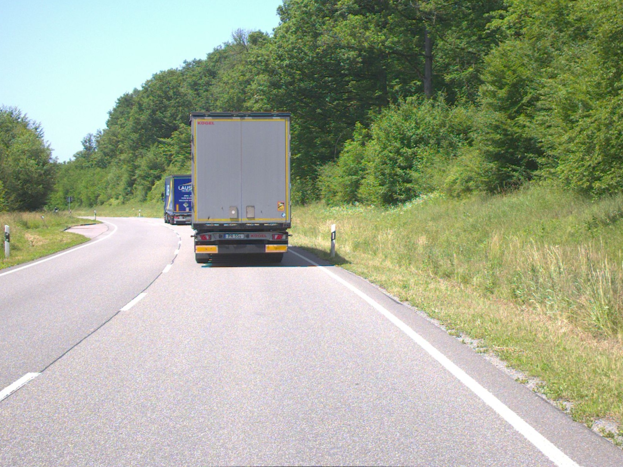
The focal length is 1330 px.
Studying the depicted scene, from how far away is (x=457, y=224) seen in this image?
145 ft

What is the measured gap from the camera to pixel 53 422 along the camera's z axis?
958 cm

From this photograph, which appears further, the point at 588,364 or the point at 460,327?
the point at 460,327

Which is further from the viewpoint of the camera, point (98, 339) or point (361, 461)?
point (98, 339)

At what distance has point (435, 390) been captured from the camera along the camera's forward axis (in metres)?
11.3

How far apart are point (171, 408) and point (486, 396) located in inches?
102

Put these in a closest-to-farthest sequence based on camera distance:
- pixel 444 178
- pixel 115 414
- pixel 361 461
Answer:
pixel 361 461 < pixel 115 414 < pixel 444 178

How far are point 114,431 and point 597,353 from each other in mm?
6690

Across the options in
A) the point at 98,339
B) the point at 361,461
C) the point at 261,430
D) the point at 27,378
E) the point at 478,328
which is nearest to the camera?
the point at 361,461

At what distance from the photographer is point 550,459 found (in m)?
8.14

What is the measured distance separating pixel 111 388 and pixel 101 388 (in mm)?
87

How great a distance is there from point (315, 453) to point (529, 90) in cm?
4138

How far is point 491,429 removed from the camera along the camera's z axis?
9.23m

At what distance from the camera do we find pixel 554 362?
43.2 ft

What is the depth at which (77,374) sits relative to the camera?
493 inches

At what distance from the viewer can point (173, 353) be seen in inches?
565

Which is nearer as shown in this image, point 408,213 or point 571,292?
point 571,292

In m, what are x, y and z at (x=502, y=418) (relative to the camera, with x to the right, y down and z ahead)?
(1.41, 1.35, 9.86)

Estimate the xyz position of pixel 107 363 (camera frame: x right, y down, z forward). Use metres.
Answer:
(-2.03, 1.29, 13.25)

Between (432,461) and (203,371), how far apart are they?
4.75m

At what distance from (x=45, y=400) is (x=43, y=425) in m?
1.20

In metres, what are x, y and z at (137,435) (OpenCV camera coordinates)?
(-1.18, 1.36, 9.05)

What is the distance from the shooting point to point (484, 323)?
17.3 m
